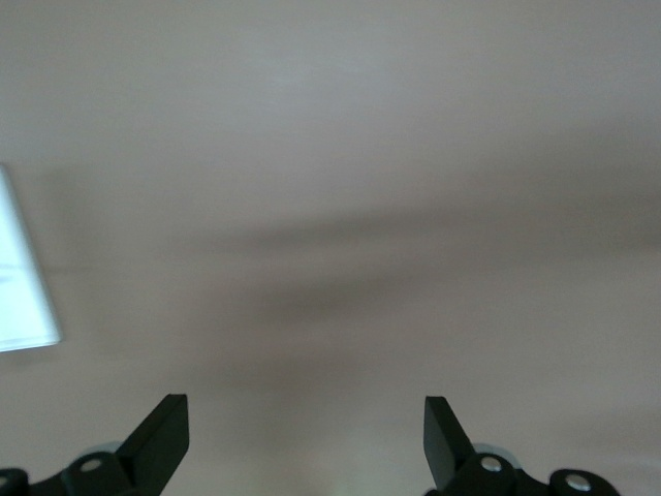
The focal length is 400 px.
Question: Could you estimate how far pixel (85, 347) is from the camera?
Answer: 53.7 cm

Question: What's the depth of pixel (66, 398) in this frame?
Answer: 55.7 cm

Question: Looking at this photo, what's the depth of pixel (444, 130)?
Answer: 47.6 cm

